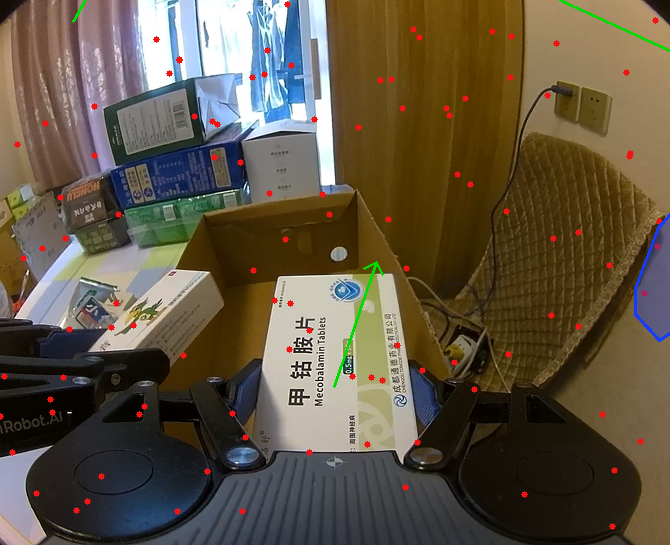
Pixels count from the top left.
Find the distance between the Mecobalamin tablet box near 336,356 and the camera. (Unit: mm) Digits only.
134
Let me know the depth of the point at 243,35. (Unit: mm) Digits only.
1418
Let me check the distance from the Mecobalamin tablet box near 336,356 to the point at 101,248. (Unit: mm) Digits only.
711
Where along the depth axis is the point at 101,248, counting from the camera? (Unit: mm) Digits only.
582
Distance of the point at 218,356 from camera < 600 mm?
Yes
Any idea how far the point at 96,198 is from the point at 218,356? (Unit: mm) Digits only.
476
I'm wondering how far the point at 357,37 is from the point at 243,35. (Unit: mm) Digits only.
1520
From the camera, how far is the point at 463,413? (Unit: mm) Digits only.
74
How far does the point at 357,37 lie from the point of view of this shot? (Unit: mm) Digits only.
510
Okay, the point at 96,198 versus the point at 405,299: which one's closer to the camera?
point at 405,299
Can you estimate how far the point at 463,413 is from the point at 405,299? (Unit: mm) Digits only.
184
